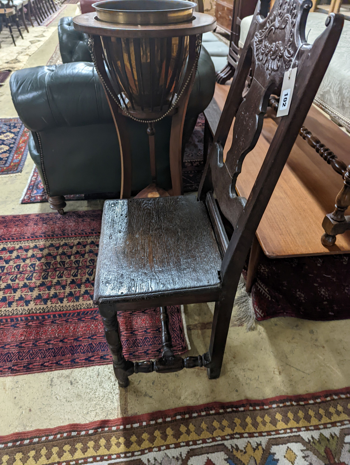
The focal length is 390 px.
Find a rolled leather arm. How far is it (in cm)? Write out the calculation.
Pixel: (59, 96)
Edge pixels: (11, 93), (106, 99)
Span in the image = √((106 − 11)² + (99 − 93)²) = 95 px
True span ≈ 38.6 cm
Depth = focal length × true span / span in the image = 390 × 38.6 / 95 = 158.5 cm
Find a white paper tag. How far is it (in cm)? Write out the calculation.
Pixel: (287, 92)
Edge pixels: (281, 116), (293, 68)
Span in the image = √((293 − 281)² + (116 − 68)²) = 49 px
True span ≈ 11.3 cm
Depth = focal length × true span / span in the image = 390 × 11.3 / 49 = 89.9 cm
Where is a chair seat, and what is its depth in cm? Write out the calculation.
Pixel: (156, 254)
Edge pixels: (97, 259), (217, 247)
Span in the image = √((217 − 97)² + (259 − 247)²) = 121 px
True span ≈ 37.4 cm
Depth = focal length × true span / span in the image = 390 × 37.4 / 121 = 120.5 cm
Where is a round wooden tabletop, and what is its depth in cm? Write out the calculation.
Pixel: (144, 31)
Edge pixels: (74, 27), (215, 27)
Span in the image = 215 − 74 = 141 px
True span ≈ 43.4 cm
Depth = focal length × true span / span in the image = 390 × 43.4 / 141 = 120.0 cm
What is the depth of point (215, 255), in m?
1.222
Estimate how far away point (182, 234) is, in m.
1.293
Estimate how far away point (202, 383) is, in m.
1.410
